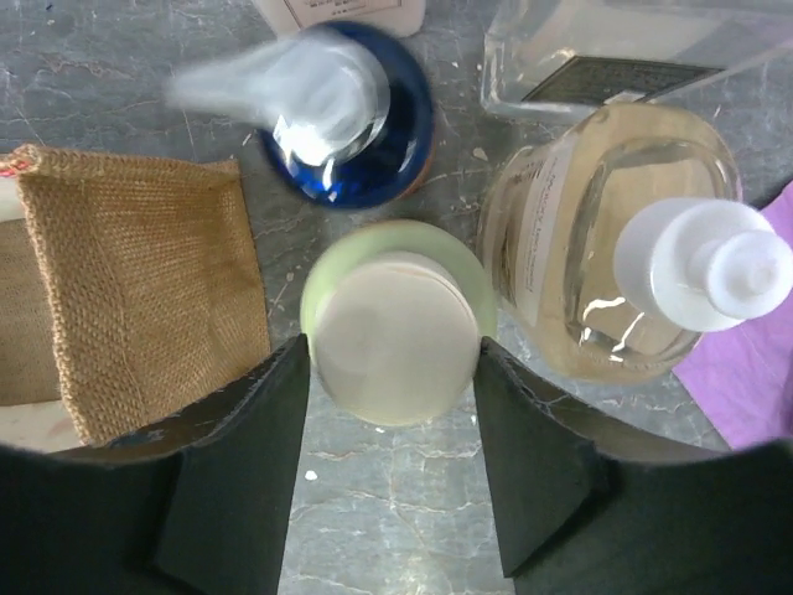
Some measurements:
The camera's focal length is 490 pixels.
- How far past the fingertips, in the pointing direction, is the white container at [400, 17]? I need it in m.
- ~0.202 meters
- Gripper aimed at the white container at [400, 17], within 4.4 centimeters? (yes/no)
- Yes
